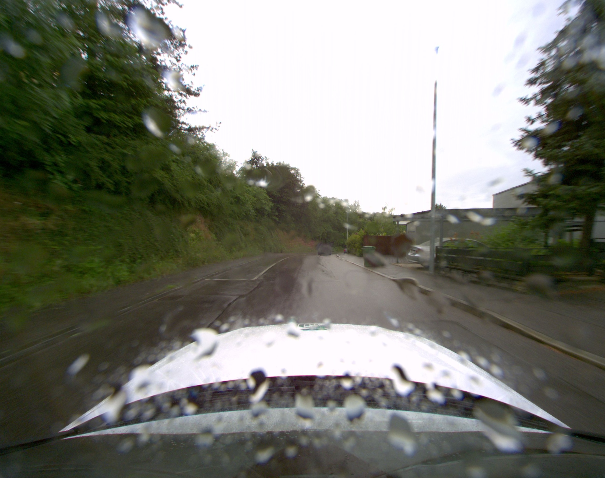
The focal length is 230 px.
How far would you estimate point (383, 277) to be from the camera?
8750 millimetres

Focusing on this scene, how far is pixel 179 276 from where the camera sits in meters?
8.36

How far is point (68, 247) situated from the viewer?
579 centimetres

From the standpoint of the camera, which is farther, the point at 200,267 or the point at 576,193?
the point at 200,267

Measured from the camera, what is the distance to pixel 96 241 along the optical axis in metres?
6.48

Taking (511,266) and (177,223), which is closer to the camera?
(511,266)

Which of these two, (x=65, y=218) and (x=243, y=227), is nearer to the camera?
(x=65, y=218)

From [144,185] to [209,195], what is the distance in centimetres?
583

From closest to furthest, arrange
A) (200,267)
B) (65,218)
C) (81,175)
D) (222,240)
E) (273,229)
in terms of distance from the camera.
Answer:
(65,218) < (81,175) < (200,267) < (222,240) < (273,229)

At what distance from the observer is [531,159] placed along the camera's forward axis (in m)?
5.83

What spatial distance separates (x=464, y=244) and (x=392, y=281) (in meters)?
2.75

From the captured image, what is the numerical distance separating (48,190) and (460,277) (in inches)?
471

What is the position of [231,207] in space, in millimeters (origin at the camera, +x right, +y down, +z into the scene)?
(-6914, -2689, 20695)

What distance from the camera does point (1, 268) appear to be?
14.1ft

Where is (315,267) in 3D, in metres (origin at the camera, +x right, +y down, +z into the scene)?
(0.46, 1.59, 12.04)

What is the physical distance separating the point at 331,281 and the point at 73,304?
6522 mm

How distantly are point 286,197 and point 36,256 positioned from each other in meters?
35.1

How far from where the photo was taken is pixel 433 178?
815 centimetres

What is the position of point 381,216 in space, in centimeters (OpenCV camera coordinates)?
(2040, -560, 6149)

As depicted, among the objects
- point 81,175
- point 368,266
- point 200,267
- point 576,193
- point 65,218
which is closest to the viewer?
point 576,193

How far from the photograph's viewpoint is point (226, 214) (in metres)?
18.9

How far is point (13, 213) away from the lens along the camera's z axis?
5.14 m

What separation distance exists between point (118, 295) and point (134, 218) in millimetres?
3688
